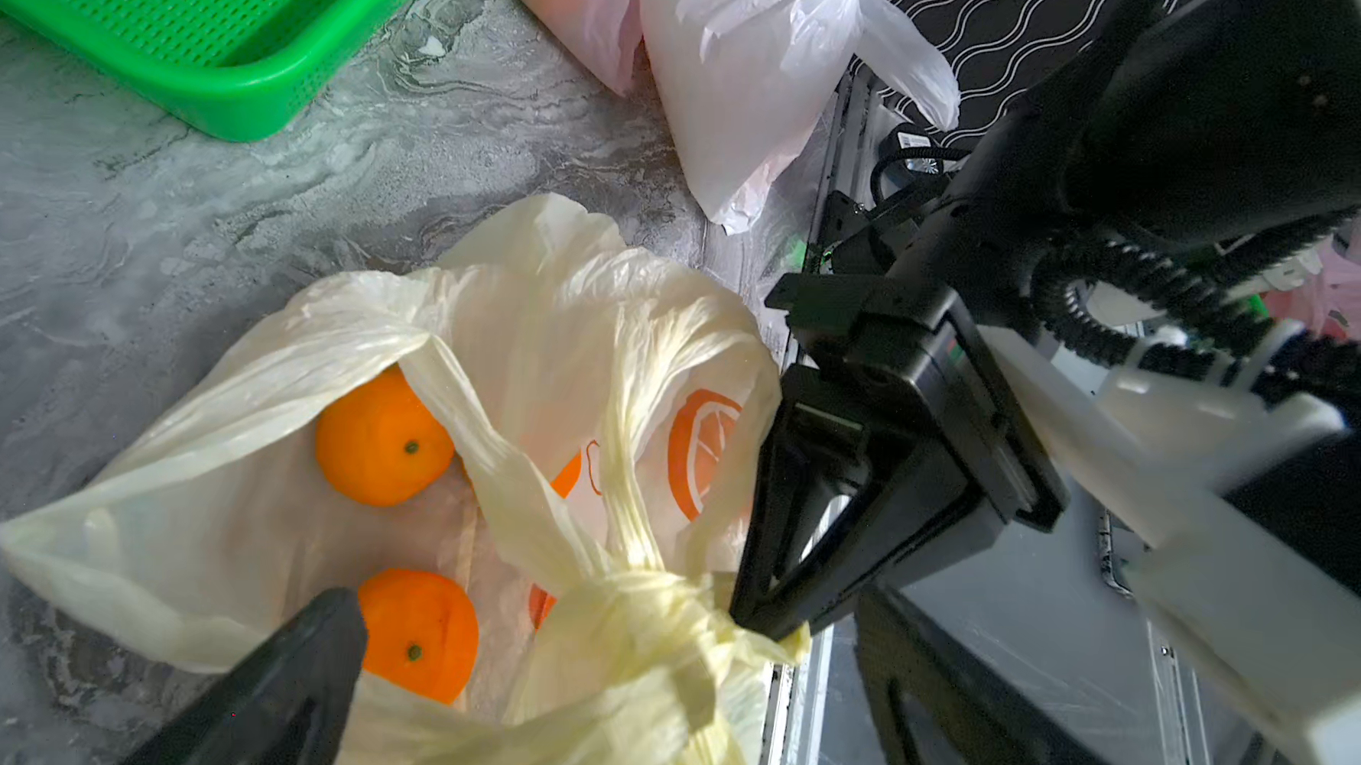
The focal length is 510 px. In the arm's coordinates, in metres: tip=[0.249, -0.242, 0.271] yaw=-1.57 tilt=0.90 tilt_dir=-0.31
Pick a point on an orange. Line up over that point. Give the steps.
Orange: pixel (384, 451)
Going straight down, the gripper lands at: (468, 569)
Offset right in the picture ≈ -0.055 m
Offset up in the picture ≈ 0.058 m
Picture right, in the arm's axes = (cos(yaw), sin(yaw)) = (cos(-1.57), sin(-1.57)) = (0.001, -1.000)
Picture up, in the arm's axes = (-sin(yaw), cos(yaw)) = (1.000, 0.001)
Move = offset right · picture right + offset up · picture up = -0.055 · (0.001, -1.000) + 0.058 · (1.000, 0.001) = (0.058, 0.055) m
New position = tip + move = (0.249, -0.242) + (0.058, 0.055) = (0.307, -0.187) m
Distance to move = √(0.058² + 0.055²) = 0.080 m
Lined up before moving (within 0.02 m)? 0.080 ≥ 0.02, so no
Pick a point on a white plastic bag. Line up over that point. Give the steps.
White plastic bag: pixel (757, 4)
Going straight down, the gripper lands at: (468, 569)
Offset right in the picture ≈ 0.149 m
Offset up in the picture ≈ 0.346 m
Picture right, in the arm's axes = (cos(yaw), sin(yaw)) = (cos(-1.57), sin(-1.57)) = (0.001, -1.000)
Picture up, in the arm's axes = (-sin(yaw), cos(yaw)) = (1.000, 0.001)
Move = offset right · picture right + offset up · picture up = 0.149 · (0.001, -1.000) + 0.346 · (1.000, 0.001) = (0.346, -0.149) m
New position = tip + move = (0.249, -0.242) + (0.346, -0.149) = (0.595, -0.391) m
Distance to move = √(0.346² + (-0.149)²) = 0.377 m
Lined up before moving (within 0.02 m)? 0.377 ≥ 0.02, so no
